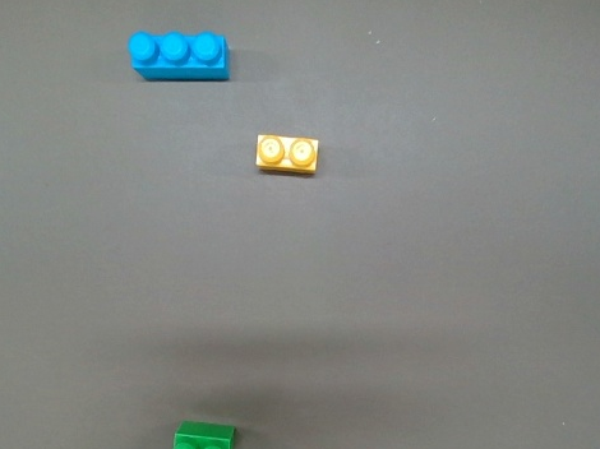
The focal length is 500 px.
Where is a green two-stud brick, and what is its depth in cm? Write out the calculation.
Pixel: (204, 444)
Edge pixels: (174, 442), (231, 447)
Apparent span = √((231 - 174)² + (447 - 442)²) = 57 px
Actual span ≈ 6.3 cm
Depth = focal length × actual span / apparent span = 500 × 6.3 / 57 = 55.3 cm
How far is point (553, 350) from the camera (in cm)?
57.0
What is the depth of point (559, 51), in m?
0.53
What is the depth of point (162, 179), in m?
0.55
